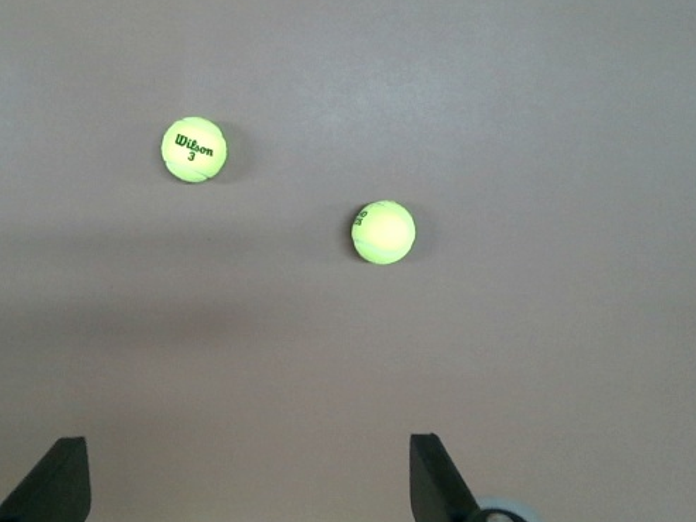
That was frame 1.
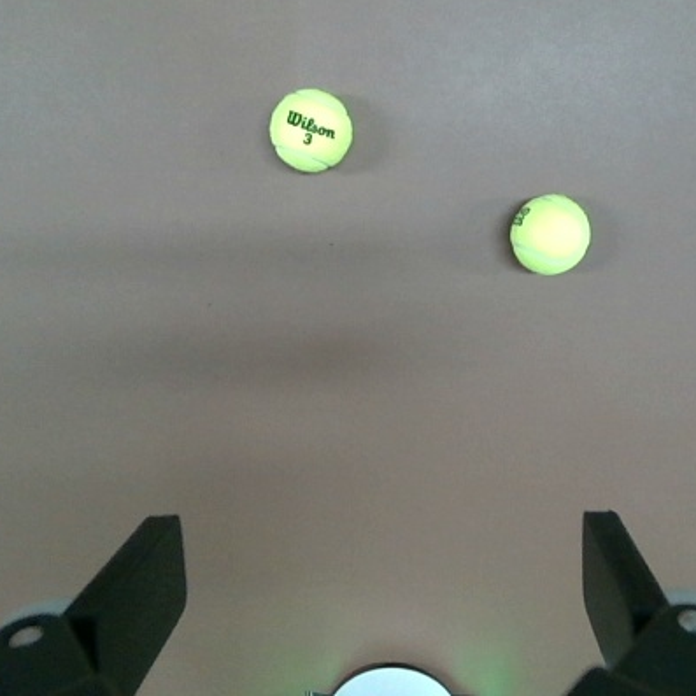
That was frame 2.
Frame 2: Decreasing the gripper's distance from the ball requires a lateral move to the right.
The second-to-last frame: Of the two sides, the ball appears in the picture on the left.
